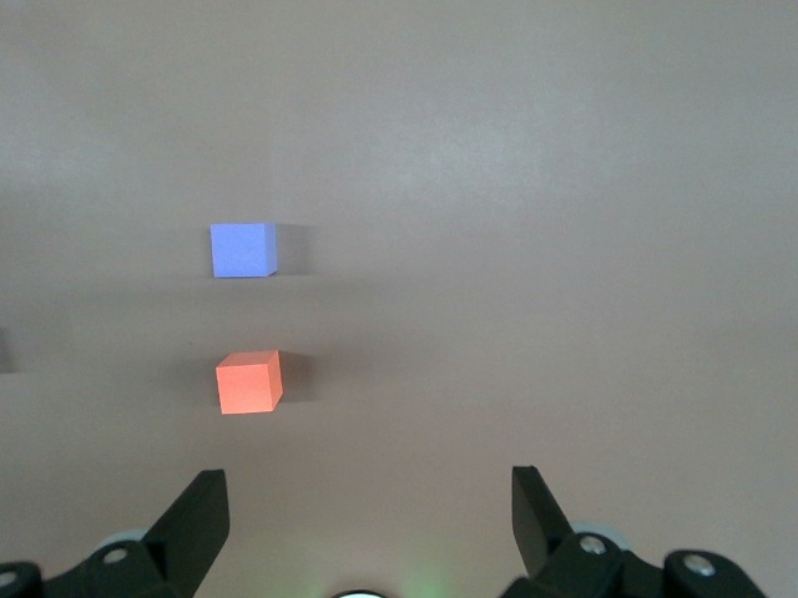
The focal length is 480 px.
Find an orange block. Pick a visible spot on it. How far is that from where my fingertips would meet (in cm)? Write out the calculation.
Where the fingertips would meet: pixel (370, 476), depth ≈ 16.4 cm
Orange block: pixel (247, 376), depth ≈ 57.2 cm
Ahead = object depth - fingertip depth = 57.2 - 16.4 = 40.8 cm
Right of the fingertips ≈ -17.3 cm
Down from the fingertips ≈ 3.1 cm
Total distance = sqrt(ahead^2 + right^2 + down^2) = sqrt(40.8^2 + (-17.3)^2 + 3.1^2) = 44.4 cm
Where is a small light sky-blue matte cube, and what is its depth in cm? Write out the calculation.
Position in the image: (242, 248)
Opposite edges: (243, 223), (243, 277)
Apparent size = 277 - 223 = 54 px
Real size ≈ 6.0 cm
Depth = focal length * real size / apparent size = 480 * 6.0 / 54 = 53.3 cm
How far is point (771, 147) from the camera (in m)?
0.60
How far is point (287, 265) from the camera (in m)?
0.61
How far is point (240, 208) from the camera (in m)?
0.59
